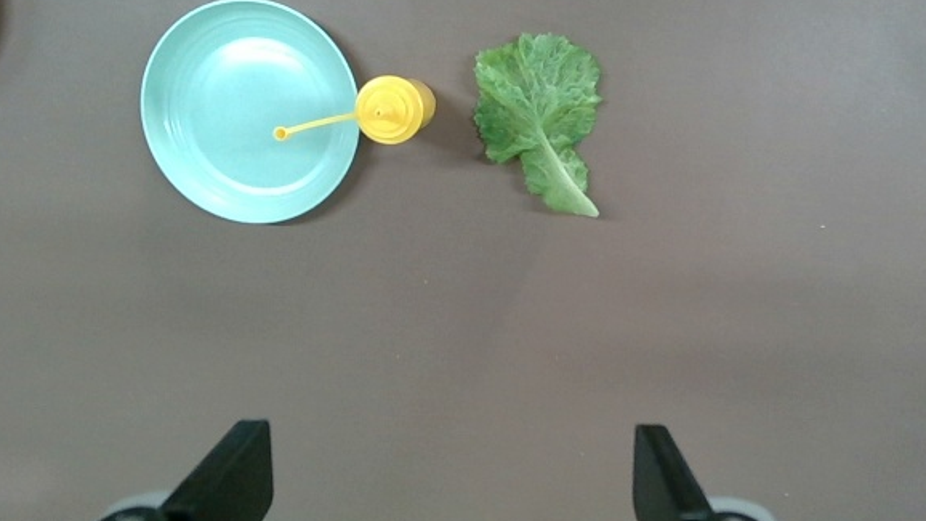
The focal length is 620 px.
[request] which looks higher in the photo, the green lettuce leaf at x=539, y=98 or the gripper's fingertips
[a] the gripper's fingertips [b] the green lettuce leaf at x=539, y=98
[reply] b
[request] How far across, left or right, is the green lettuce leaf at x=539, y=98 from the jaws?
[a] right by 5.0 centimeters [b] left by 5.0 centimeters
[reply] a
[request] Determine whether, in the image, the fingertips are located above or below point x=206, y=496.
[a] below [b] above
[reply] b
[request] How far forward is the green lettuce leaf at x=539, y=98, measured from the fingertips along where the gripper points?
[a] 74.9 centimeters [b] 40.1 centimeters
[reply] b
